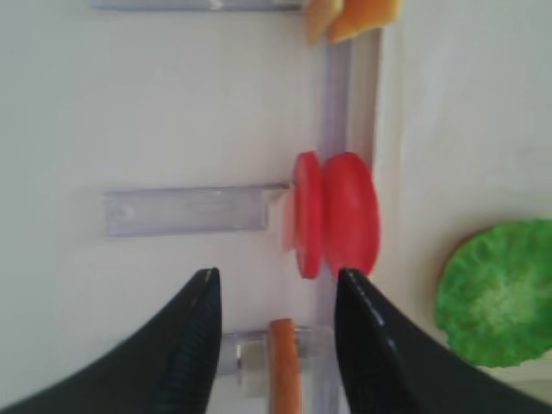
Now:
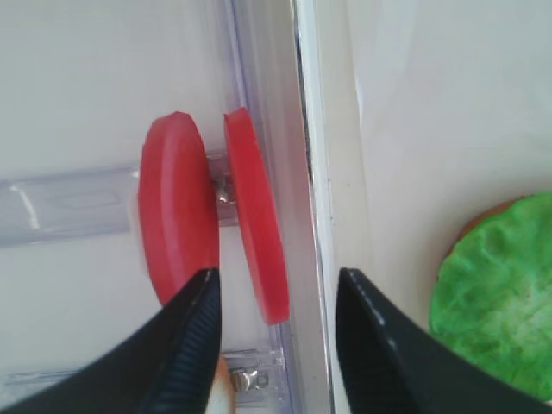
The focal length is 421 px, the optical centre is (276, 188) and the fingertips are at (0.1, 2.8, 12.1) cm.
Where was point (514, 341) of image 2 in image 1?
[488, 321]
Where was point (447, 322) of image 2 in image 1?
[447, 303]
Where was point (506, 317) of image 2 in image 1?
[484, 304]
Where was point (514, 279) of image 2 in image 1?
[491, 277]
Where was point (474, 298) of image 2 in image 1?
[465, 288]
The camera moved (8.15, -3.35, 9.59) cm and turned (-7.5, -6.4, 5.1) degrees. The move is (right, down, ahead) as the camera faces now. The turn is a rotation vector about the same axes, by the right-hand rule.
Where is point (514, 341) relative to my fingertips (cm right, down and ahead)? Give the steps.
In image 1: (488, 321)
Lens distortion: small
Corrected for the turn = (488, 321) rotated by (7.5, 6.4, -5.1) degrees = (552, 247)
Parallax in y = 247 - 341 = -94 px
Pixels from centre = 247 - 188 = 59 px
Depth = (focal length * move down - pixels from centre * move ahead) / parallax = (421 * (-3.35) - 59 * 9.59) / (-94) = (-1410.35 - 565.81) / (-94) = -1976.16 / (-94) = 21.0 cm
Right of the camera = (x - centre x) * depth / focal length = (514 - 276) * 21.0 / 421 = 11.9 cm
Down from the camera = (y - centre y) * depth / focal length = (341 - 188) * 21.0 / 421 = 7.6 cm
Offset = (right, down, depth) - fingertips = (11.9, 7.6, 21.0) - (0.1, 2.8, 12.1) = (11.8, 4.8, 8.9) cm
Would closing now pinch that exact spot? no
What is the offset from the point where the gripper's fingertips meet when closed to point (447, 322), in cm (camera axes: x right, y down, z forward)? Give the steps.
In image 1: (447, 303)
Lens distortion: small
Corrected for the turn = (447, 303) rotated by (7.5, 6.4, -5.1) degrees = (507, 232)
Parallax in y = 232 - 322 = -90 px
Pixels from centre = 232 - 188 = 44 px
Depth = (focal length * move down - pixels from centre * move ahead) / parallax = (421 * (-3.35) - 44 * 9.59) / (-90) = (-1410.35 - 421.96) / (-90) = -1832.31 / (-90) = 20.4 cm
Right of the camera ≈ 8.1 cm
Down from the camera ≈ 6.4 cm
Offset = (right, down, depth) - fingertips = (8.1, 6.4, 20.4) - (0.1, 2.8, 12.1) = (8.0, 3.6, 8.3) cm
Would closing now pinch that exact spot? no
